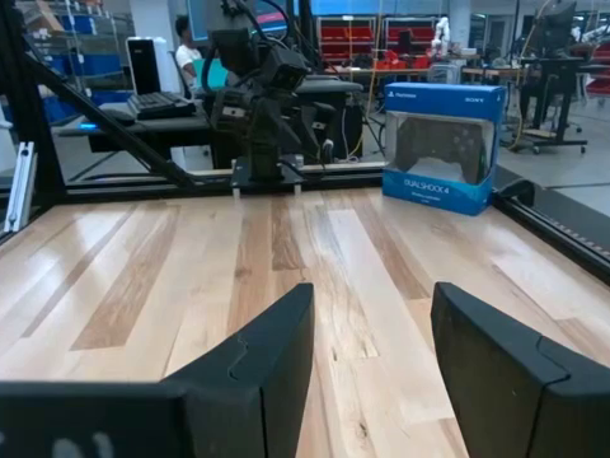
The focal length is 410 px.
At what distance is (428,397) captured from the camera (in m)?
0.307

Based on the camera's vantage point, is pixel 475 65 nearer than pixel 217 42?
No

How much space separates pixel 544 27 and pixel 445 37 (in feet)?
2.868

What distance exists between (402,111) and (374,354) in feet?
1.418

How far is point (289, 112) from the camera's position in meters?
0.629

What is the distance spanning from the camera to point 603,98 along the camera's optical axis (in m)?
4.845

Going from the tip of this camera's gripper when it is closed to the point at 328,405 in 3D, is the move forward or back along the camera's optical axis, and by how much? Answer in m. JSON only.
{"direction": "forward", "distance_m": 0.198}

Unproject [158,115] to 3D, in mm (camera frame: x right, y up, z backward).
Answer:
(-444, 346, -1272)

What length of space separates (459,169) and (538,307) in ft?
0.915

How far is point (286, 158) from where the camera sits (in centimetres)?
79.9

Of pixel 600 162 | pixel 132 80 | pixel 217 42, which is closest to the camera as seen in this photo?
pixel 217 42

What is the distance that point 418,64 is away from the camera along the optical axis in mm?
3888

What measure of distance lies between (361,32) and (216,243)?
413.2 cm

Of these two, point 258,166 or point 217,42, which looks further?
point 258,166

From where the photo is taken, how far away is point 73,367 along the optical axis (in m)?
0.361

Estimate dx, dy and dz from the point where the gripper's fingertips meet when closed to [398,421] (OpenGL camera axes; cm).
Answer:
(5.0, -11.8, -17.8)

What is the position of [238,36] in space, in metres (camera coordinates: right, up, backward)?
(-0.091, 0.264, -0.567)

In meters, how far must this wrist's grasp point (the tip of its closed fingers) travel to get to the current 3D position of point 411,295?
0.361

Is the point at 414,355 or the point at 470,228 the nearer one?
the point at 414,355

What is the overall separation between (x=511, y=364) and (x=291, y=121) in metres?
0.603

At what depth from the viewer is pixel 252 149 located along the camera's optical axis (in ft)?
2.329

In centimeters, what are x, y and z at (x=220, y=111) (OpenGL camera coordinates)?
(-11.6, 16.2, -57.4)

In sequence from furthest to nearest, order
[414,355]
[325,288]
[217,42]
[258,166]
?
[258,166], [217,42], [325,288], [414,355]

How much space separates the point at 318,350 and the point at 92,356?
201 mm

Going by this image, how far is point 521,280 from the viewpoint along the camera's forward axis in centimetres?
46.9

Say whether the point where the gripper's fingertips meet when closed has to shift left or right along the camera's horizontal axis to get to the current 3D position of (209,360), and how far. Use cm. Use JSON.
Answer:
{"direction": "left", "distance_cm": 3.2}

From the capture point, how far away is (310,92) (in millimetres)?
1186
